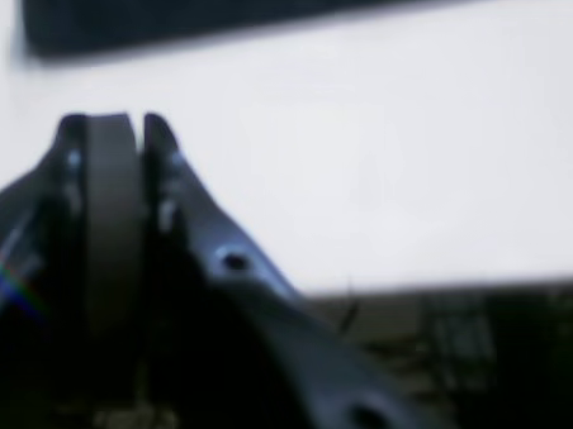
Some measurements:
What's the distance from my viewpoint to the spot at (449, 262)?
Depth: 22.2 centimetres.

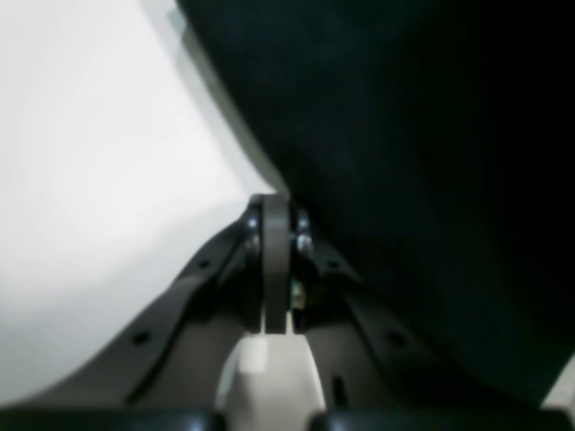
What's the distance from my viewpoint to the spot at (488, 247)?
Depth: 13.0 centimetres.

